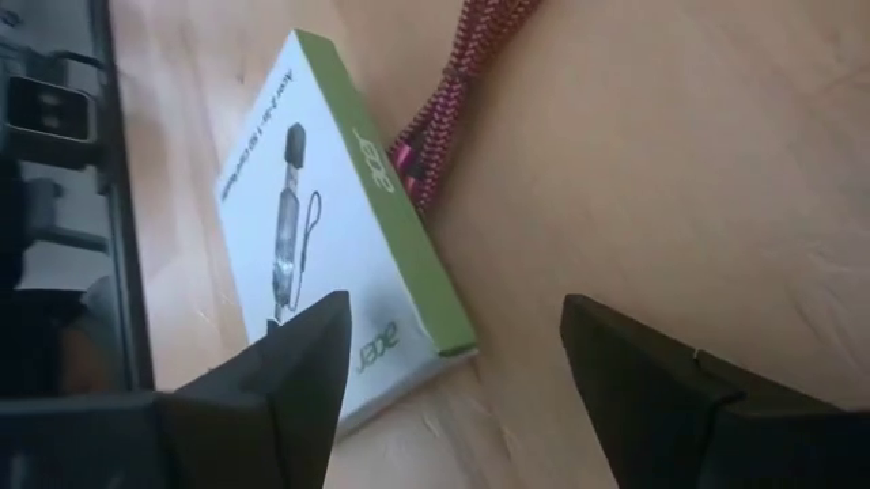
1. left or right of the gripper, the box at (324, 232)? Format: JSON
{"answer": "left"}
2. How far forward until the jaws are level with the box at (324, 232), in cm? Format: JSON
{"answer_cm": 2.5}
